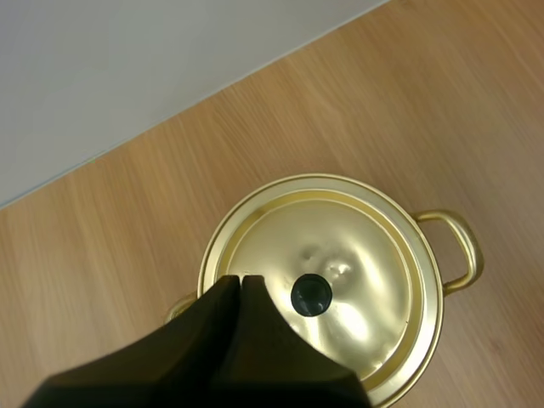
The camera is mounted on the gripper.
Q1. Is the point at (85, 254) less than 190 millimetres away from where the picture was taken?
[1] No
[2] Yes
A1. 1

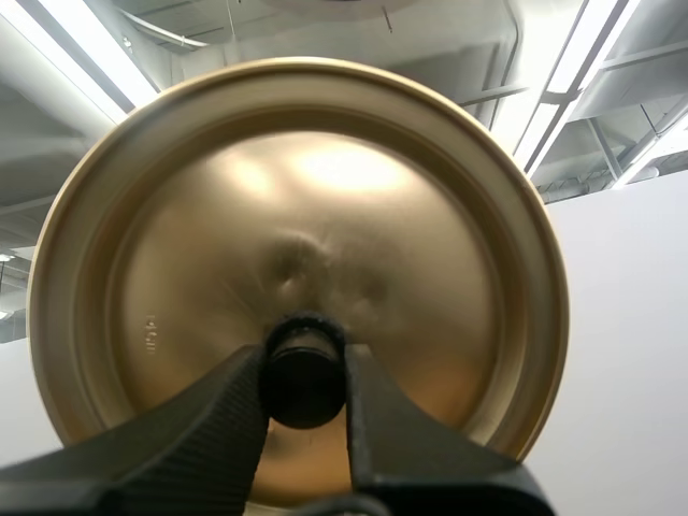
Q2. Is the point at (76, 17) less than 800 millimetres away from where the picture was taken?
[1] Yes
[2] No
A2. 2

